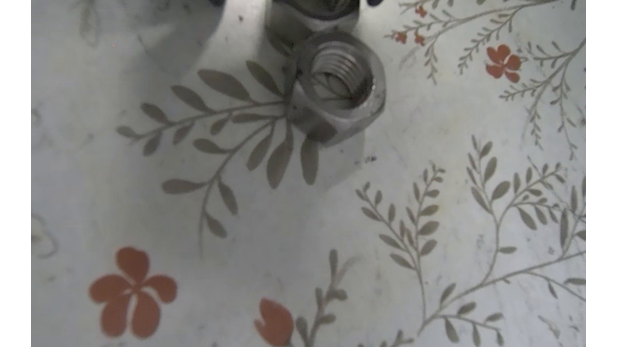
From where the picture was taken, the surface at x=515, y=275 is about 0.099 m away.
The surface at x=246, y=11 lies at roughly 0.096 m from the camera.
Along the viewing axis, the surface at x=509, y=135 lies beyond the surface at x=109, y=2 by 0.027 m.
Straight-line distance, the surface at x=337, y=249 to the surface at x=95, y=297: 0.055 m.
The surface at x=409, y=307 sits 0.088 m from the camera.
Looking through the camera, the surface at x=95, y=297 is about 0.069 m away.
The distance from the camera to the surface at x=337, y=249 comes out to 0.086 m.
